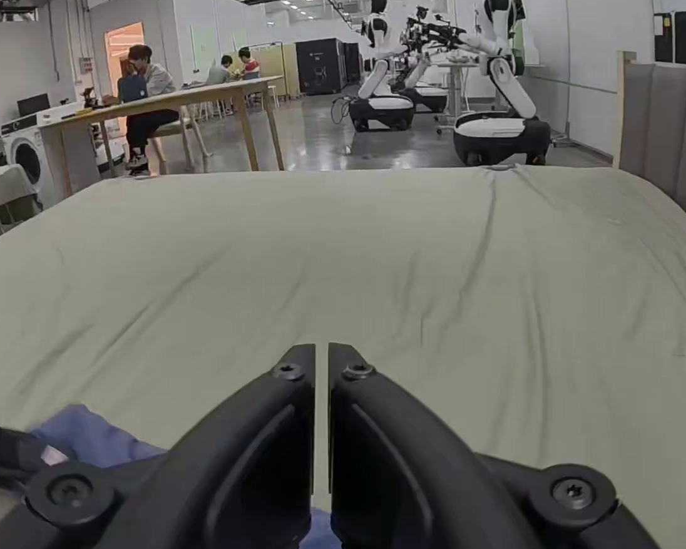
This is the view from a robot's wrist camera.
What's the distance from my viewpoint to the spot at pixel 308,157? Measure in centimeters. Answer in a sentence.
Relative to the camera, the spot at pixel 308,157 sits at a depth of 309.7 centimeters.
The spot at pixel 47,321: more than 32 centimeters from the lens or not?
Yep.
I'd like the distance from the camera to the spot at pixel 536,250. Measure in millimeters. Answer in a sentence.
Measured from the camera, the spot at pixel 536,250 is 581 millimeters away.
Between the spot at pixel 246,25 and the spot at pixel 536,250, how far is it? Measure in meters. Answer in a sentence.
As the crow flies, the spot at pixel 536,250 to the spot at pixel 246,25 is 8.618 meters.
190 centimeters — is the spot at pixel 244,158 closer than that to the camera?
Nope.
